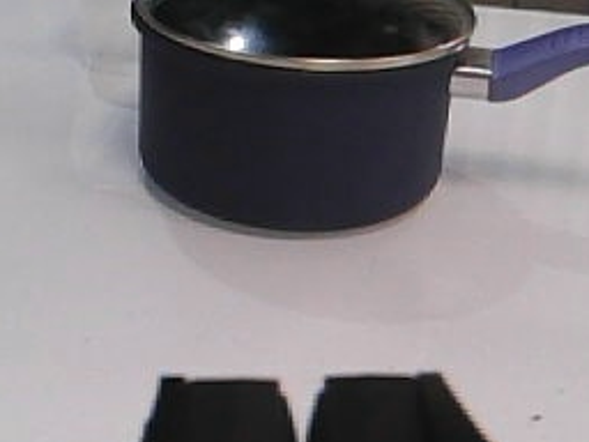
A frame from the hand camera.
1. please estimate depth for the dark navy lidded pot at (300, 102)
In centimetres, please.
50.6
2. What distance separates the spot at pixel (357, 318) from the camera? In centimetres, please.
48.7
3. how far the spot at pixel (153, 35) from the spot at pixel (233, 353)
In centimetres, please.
16.4
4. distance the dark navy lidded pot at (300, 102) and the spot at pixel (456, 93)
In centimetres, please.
10.3
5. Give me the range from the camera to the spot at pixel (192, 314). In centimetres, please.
48.0
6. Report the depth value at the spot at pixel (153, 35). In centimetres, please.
53.1
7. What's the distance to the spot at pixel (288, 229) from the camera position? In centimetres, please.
54.4
